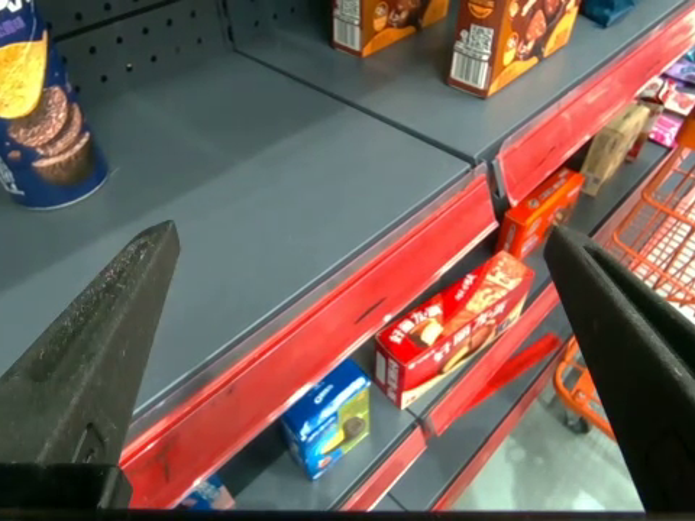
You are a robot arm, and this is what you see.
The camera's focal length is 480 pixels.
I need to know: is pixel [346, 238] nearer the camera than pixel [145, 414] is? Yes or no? no
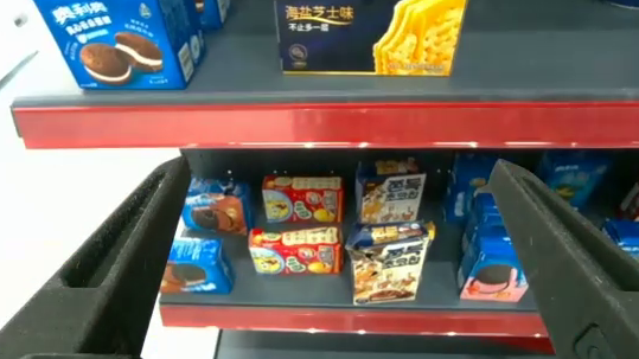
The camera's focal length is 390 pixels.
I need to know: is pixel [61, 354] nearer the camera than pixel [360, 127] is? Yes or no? yes
